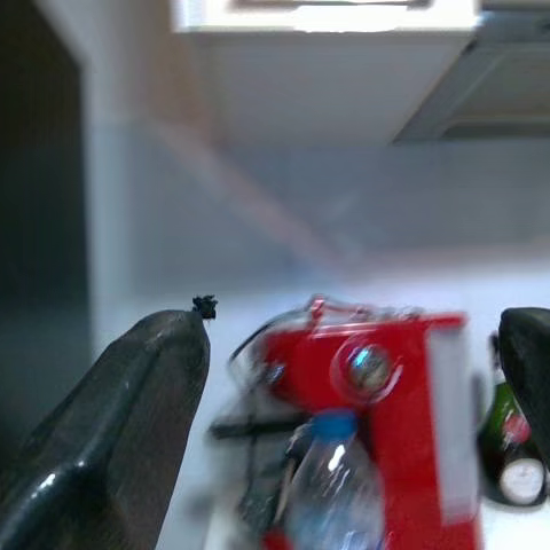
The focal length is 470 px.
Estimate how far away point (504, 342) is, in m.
0.099
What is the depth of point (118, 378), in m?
0.067
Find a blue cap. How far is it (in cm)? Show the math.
Location: (336, 424)
Edges: (311, 425), (355, 425)
Span in pixels = 355 − 311 = 44 px
Physical span ≈ 3.2 cm
Distance from the camera = focal length × physical span / span in pixels = 470 × 3.2 / 44 = 34.2 cm
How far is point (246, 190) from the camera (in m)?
0.752
